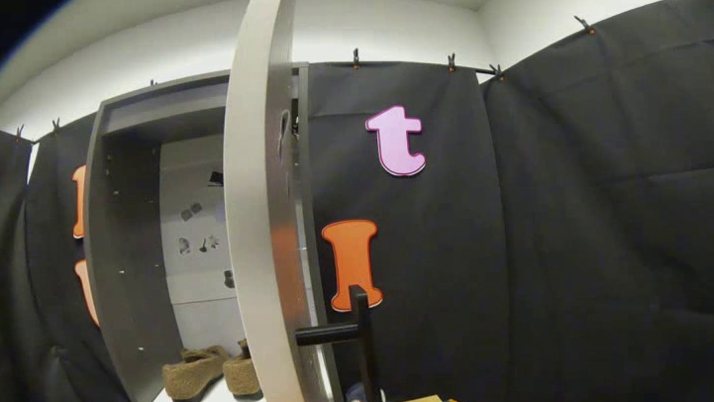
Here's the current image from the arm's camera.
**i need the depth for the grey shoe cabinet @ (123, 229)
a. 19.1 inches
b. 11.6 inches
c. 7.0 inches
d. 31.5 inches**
a

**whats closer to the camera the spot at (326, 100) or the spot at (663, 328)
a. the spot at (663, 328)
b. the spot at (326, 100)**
a

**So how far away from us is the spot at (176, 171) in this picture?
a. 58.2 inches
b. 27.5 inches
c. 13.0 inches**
b

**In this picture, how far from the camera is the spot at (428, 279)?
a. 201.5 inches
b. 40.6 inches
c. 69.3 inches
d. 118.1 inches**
b

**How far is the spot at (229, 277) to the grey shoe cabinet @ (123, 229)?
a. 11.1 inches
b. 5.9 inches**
a

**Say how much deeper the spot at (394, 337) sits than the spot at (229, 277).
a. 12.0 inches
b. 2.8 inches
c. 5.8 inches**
a

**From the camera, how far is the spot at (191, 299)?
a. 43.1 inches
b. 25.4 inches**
b

